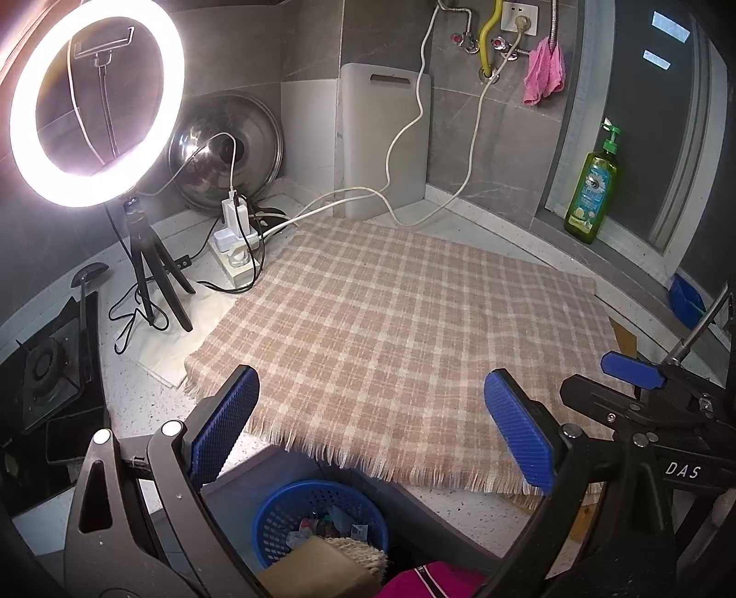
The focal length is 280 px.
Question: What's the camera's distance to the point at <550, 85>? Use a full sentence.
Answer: Relative to the camera, the point at <550, 85> sits at a depth of 35.2 centimetres.

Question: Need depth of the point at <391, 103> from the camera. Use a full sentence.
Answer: The camera sees the point at <391, 103> at a depth of 51.2 centimetres.

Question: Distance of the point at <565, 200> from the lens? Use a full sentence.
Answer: The distance from the camera to the point at <565, 200> is 57.1 centimetres.

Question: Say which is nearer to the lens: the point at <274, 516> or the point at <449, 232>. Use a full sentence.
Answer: The nearer to the camera, of the point at <274, 516> and the point at <449, 232>, is the point at <274, 516>.

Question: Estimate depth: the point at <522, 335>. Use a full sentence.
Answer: The distance from the camera to the point at <522, 335> is 37.9 centimetres.

